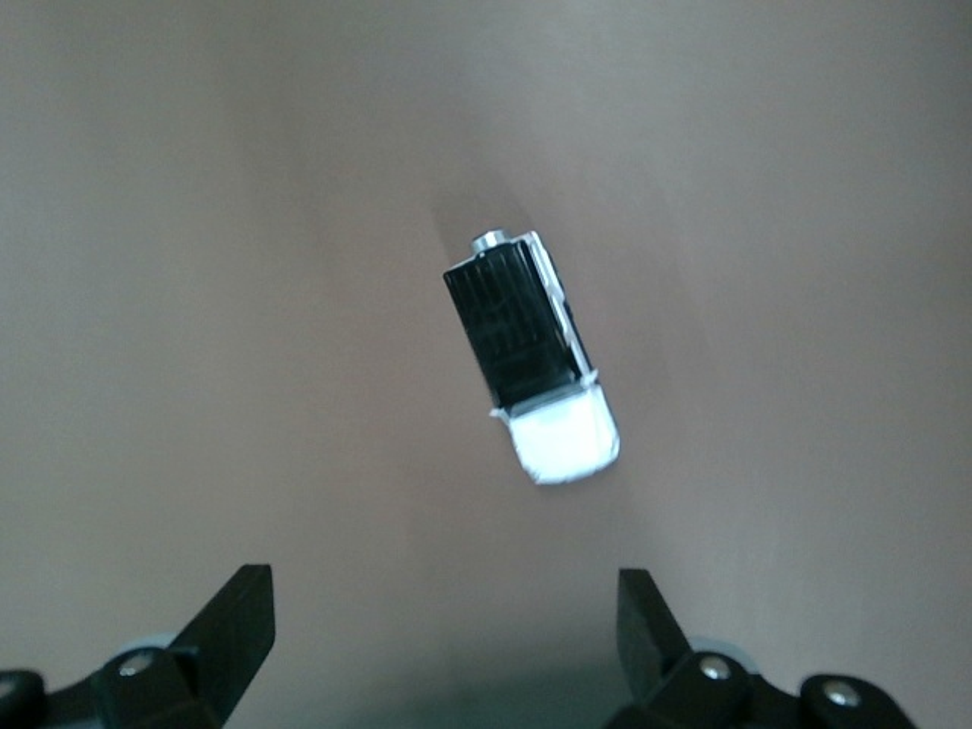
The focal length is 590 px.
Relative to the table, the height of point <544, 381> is 2.3 cm.
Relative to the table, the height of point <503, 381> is 2.3 cm.
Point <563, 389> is 2.1 cm above the table.
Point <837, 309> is 0.0 cm above the table.
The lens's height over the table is 29.6 cm.
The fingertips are 14.2 cm off the table.
